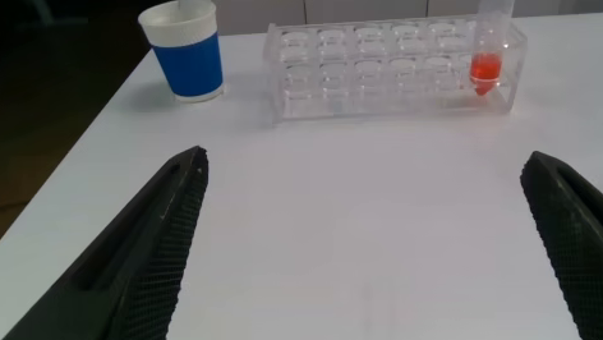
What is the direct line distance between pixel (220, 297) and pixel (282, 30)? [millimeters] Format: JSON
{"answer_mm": 268}
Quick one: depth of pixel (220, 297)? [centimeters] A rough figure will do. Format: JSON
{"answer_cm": 27}
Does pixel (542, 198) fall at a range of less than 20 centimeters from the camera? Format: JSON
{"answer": true}
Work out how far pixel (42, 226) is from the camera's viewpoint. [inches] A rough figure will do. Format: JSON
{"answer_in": 13}
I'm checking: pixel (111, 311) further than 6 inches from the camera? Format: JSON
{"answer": false}
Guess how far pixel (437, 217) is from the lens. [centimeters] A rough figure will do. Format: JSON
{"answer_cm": 30}
